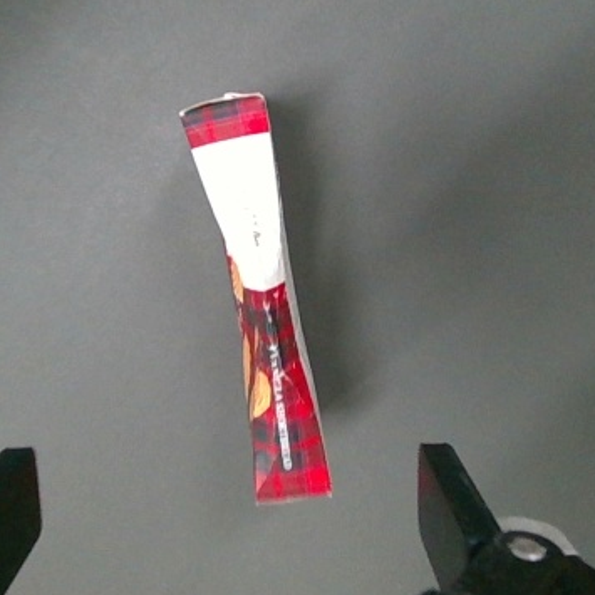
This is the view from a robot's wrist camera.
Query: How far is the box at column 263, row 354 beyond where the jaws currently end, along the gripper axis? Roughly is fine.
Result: 15 cm along the approach axis.
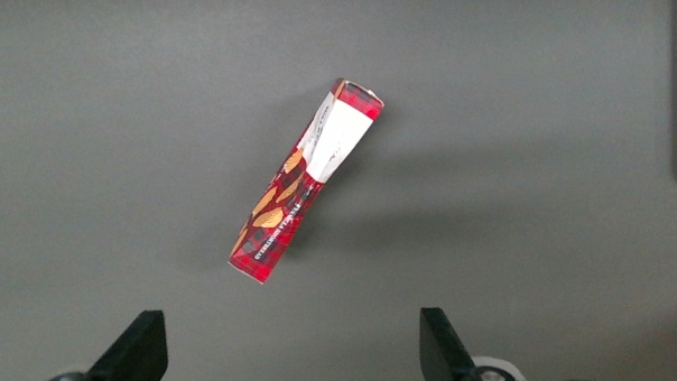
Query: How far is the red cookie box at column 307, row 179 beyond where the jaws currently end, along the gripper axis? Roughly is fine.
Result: 24 cm along the approach axis.
